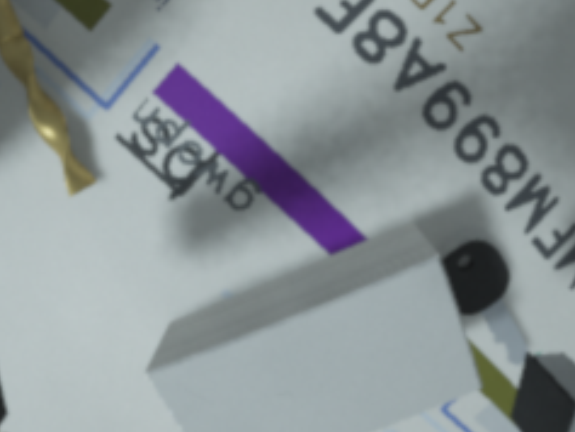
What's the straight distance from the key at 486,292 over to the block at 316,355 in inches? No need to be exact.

2

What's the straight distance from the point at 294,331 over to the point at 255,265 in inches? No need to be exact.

1

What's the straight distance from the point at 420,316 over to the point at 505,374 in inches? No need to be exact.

2

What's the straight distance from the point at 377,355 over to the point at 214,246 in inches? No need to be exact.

2

